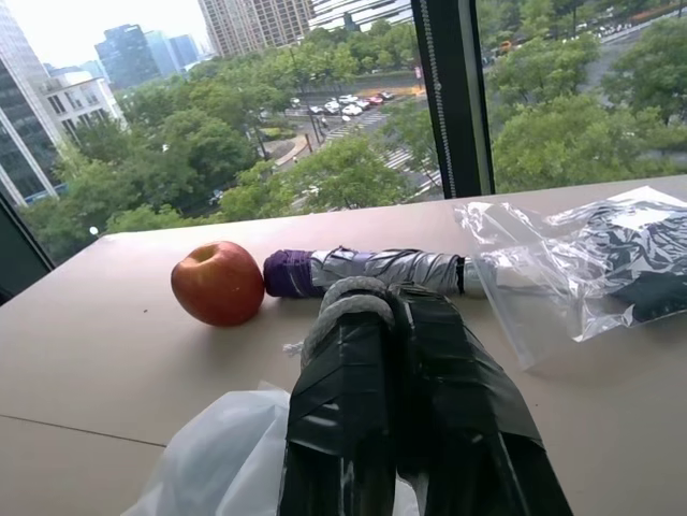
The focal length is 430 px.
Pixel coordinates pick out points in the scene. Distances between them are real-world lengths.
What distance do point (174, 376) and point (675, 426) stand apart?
1.204ft

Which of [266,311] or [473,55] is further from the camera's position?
[473,55]

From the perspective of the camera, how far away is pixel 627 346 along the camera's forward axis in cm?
26.8

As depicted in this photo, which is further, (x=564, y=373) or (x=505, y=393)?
(x=564, y=373)

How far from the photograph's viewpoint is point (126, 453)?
326 mm

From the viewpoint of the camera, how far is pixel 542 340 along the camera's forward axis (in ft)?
0.94

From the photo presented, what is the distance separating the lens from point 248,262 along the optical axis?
1.352ft

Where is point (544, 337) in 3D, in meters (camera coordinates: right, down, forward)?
(0.143, 0.054, 0.288)

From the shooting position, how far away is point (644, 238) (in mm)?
304

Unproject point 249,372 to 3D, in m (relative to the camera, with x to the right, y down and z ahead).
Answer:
(-0.072, 0.097, 0.360)

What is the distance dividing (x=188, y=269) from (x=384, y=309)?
357mm

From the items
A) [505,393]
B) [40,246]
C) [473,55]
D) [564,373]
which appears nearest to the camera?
[505,393]

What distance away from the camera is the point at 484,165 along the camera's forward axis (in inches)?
27.18

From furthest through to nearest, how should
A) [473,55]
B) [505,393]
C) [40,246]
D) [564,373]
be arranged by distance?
[40,246], [473,55], [564,373], [505,393]

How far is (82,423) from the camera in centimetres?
37.5

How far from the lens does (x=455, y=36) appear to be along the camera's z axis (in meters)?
0.59

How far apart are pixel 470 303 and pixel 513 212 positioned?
0.09m

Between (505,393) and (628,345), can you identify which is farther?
(628,345)

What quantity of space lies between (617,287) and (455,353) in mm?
271

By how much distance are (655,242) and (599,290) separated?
0.199 feet

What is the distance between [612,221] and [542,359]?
0.14 m

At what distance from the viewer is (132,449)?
326 mm

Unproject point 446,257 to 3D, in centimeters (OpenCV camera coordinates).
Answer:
(9.1, 0.0, 34.7)
